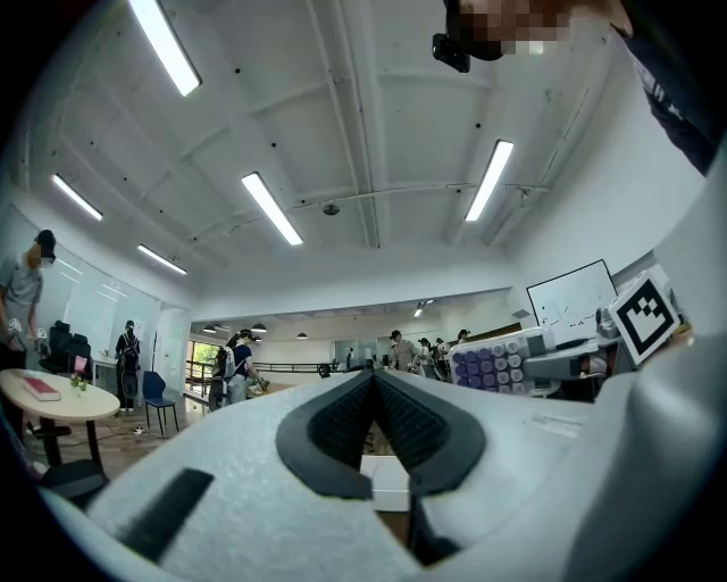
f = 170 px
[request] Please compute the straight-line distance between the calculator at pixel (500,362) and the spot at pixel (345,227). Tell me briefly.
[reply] Around 3.4 metres.
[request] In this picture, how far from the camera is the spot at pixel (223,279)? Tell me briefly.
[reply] The depth is 3.8 metres.
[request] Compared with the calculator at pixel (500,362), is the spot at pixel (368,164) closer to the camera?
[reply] no
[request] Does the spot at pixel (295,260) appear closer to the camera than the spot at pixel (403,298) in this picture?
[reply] no
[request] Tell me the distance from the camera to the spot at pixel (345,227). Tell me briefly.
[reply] Somewhere near 3.2 metres.
